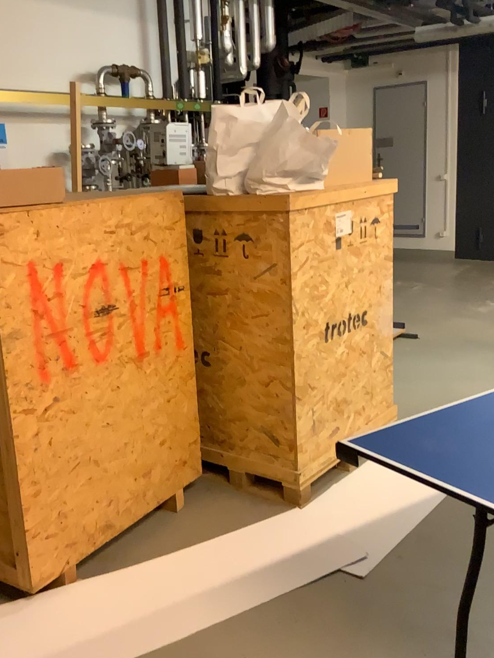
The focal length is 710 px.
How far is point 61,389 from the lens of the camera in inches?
98.2

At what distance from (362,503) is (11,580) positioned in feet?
4.89

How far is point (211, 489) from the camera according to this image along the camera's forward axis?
3383 millimetres

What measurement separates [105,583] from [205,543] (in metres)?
0.46

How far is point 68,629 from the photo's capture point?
7.70 feet

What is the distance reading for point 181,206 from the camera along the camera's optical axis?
3133mm

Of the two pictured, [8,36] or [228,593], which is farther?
[8,36]

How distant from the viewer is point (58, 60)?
14.6ft

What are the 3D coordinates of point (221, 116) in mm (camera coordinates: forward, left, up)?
(2993, 107, 904)

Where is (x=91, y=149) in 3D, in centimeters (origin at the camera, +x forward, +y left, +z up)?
(451, 100, 115)

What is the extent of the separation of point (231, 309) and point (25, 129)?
202cm

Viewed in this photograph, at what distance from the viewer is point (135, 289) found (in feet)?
9.18

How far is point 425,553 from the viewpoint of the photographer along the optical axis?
9.05 ft

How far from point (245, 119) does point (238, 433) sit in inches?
55.4

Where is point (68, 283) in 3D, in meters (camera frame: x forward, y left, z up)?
(2.47, 0.63, 0.16)

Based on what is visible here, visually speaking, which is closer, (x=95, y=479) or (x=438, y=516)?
(x=95, y=479)

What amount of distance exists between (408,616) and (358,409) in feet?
4.22

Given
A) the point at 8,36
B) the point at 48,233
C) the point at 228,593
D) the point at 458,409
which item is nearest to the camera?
the point at 458,409

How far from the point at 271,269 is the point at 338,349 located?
59 cm

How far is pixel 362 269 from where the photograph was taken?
11.3ft

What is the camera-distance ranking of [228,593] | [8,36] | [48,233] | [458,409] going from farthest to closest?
[8,36] → [228,593] → [48,233] → [458,409]

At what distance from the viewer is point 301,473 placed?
10.5 ft

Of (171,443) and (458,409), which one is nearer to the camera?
(458,409)
